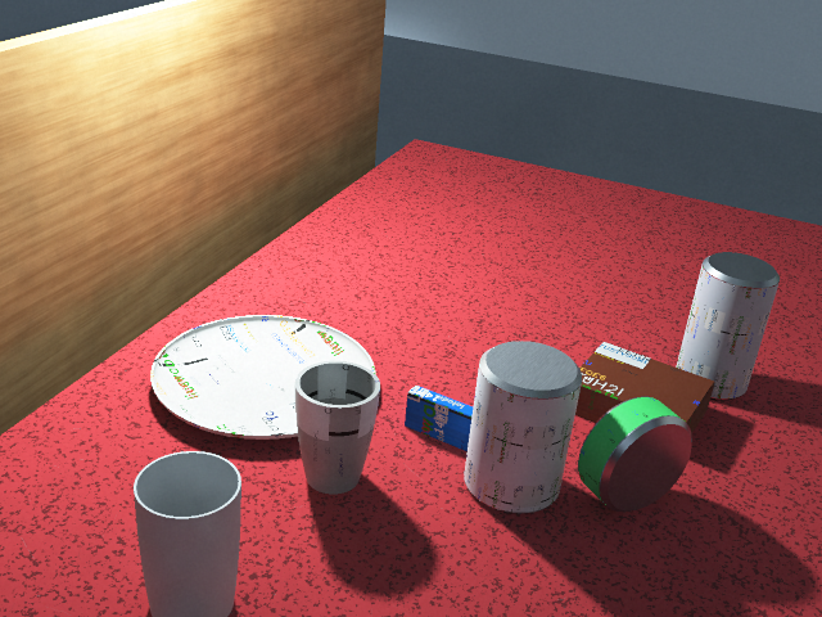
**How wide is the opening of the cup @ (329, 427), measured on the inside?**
~55 mm

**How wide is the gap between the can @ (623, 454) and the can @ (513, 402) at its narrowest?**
~9 mm

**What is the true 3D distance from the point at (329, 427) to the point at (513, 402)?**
~129 mm

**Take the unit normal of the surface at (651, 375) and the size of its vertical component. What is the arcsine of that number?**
~90 deg

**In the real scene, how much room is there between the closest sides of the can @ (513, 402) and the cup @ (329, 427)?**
~70 mm

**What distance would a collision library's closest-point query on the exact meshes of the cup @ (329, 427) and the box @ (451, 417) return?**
~62 mm

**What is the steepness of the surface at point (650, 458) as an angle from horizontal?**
~90 deg

